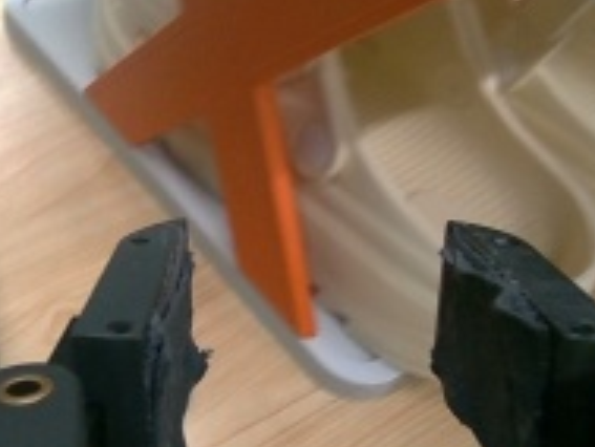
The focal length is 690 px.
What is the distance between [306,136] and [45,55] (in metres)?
0.147

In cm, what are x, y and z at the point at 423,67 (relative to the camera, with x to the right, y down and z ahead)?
(5.0, -6.2, 28.4)

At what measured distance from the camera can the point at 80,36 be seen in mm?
319

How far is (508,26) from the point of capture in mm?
281

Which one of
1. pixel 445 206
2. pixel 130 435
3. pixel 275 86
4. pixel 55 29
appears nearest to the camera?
pixel 130 435

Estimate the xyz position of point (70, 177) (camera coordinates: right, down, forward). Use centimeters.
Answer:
(-9.3, -1.9, 27.7)

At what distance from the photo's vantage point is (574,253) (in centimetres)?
24.2

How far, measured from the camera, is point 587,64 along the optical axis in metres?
0.321

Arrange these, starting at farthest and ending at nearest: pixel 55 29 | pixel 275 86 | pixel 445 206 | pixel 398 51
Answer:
pixel 55 29 → pixel 398 51 → pixel 445 206 → pixel 275 86

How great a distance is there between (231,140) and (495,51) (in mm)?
118

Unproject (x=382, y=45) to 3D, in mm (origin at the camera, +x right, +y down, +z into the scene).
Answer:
(35, -74, 296)

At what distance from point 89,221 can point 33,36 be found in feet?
0.341

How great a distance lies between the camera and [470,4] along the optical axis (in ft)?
0.891

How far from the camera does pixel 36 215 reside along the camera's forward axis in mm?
260

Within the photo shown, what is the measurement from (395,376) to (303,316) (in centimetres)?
4.0

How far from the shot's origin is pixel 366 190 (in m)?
0.227

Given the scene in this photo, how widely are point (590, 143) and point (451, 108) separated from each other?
0.056 m

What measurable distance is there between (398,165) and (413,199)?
0.017 meters

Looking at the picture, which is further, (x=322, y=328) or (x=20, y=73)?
(x=20, y=73)

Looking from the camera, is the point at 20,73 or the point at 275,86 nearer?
the point at 275,86

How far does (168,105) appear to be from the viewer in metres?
0.248

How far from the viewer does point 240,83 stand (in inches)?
8.39

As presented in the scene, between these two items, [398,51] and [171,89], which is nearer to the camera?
[171,89]
